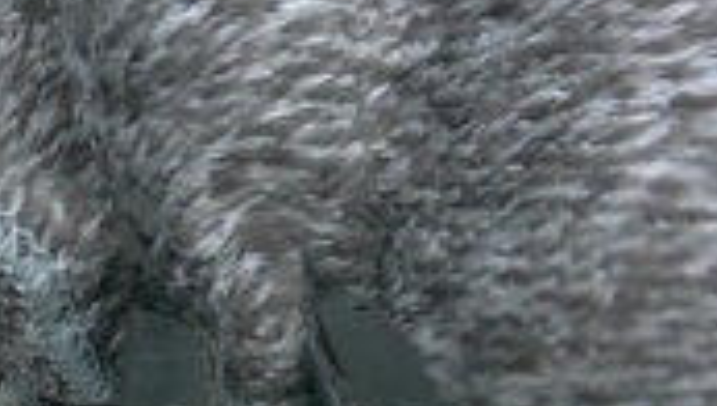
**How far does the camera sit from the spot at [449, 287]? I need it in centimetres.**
Its depth is about 10.6 cm.

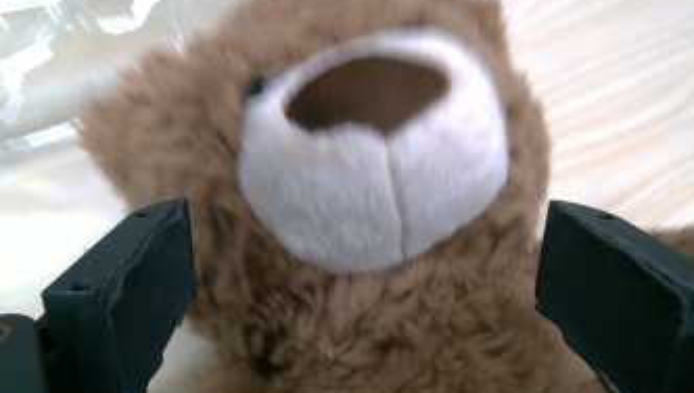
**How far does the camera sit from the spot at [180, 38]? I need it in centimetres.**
Its depth is about 24.0 cm.

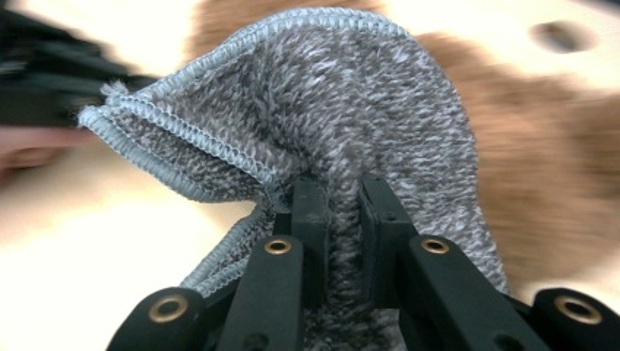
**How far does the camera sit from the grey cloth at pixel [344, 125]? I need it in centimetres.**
Its depth is about 10.4 cm.

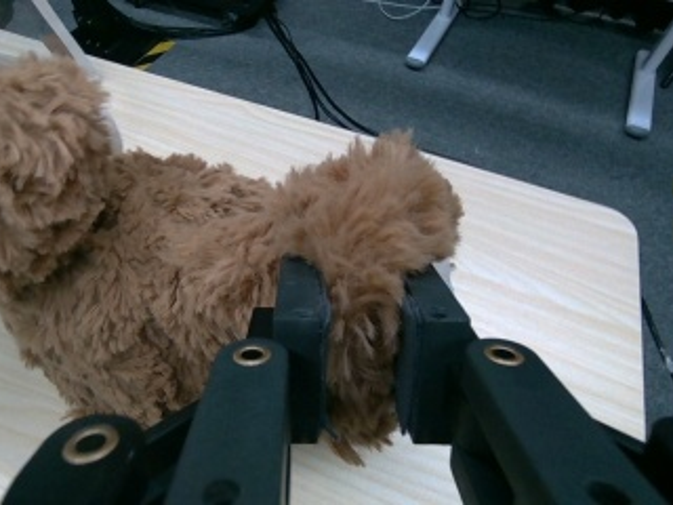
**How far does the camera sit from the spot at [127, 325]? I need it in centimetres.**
Its depth is about 16.4 cm.

